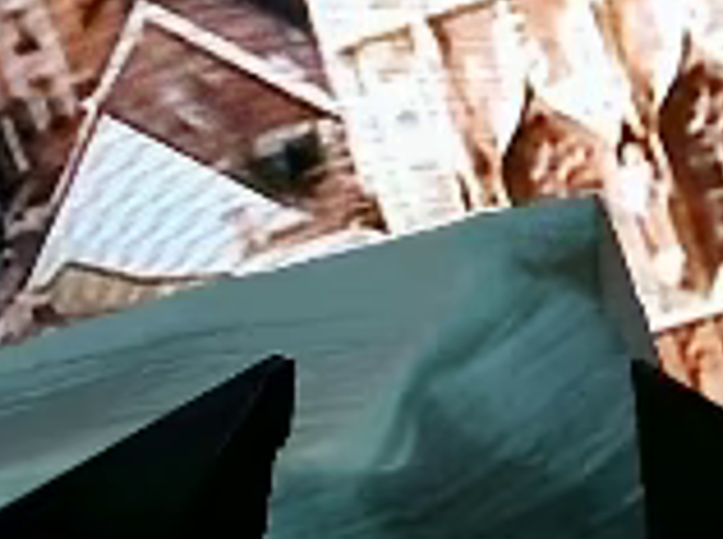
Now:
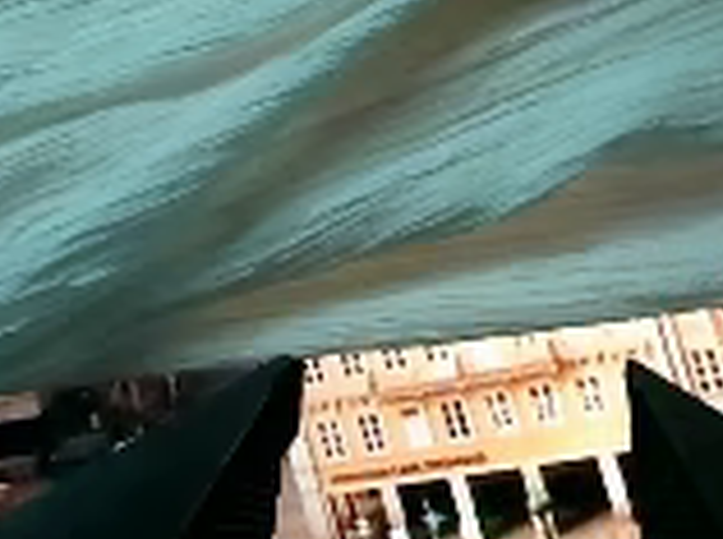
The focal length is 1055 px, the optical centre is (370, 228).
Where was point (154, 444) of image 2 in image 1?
on the gripper
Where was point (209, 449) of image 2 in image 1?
on the gripper
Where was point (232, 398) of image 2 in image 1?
on the gripper
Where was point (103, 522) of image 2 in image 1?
on the gripper
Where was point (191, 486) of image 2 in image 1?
on the gripper
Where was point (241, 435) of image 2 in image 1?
on the gripper
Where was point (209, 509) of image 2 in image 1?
on the gripper
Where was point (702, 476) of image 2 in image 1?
on the gripper
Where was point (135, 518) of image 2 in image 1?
on the gripper
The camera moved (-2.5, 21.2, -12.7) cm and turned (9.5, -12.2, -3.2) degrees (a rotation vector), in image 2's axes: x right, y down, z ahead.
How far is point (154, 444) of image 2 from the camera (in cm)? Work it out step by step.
In image 1: it moves with the camera, so can't triangulate
Depth: about 13.0 cm
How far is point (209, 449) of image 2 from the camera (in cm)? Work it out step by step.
In image 1: it moves with the camera, so can't triangulate
Depth: about 12.9 cm
